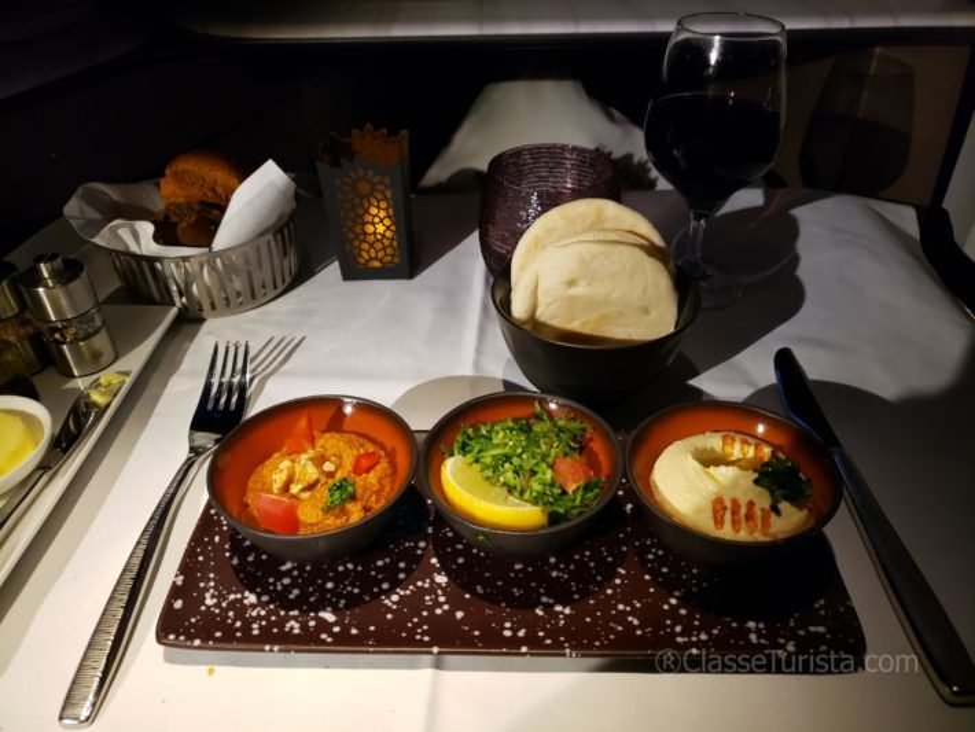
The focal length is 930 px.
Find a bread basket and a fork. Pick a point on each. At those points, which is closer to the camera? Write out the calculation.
Bread basket: at (214, 275), depth: about 52.9 cm
Fork: at (147, 545), depth: about 39.9 cm
Depths: 39.9 < 52.9
Closer: fork
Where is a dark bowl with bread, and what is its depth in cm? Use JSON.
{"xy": [592, 302], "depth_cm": 43.2}
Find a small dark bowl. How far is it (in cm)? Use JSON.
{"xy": [739, 423], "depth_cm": 41.1}
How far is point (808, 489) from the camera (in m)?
0.38
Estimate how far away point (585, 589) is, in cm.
38.0
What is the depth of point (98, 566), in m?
0.40
